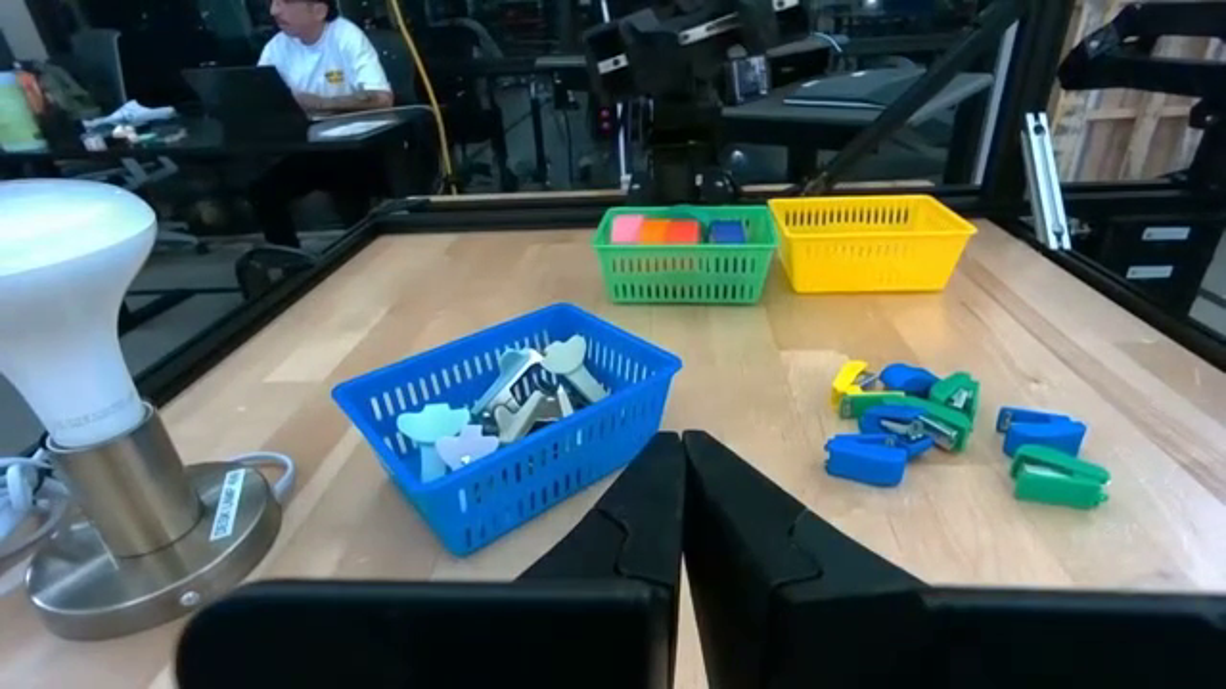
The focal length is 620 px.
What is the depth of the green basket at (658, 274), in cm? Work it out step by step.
Real span ≈ 13.9 cm
Opposite edges: (596, 254), (772, 254)
Apparent span = 772 - 596 = 176 px
Distance = focal length · real span / apparent span = 620 · 13.9 / 176 = 49.0 cm
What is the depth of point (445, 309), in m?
0.541
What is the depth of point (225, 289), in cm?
315.9
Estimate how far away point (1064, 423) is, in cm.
32.4
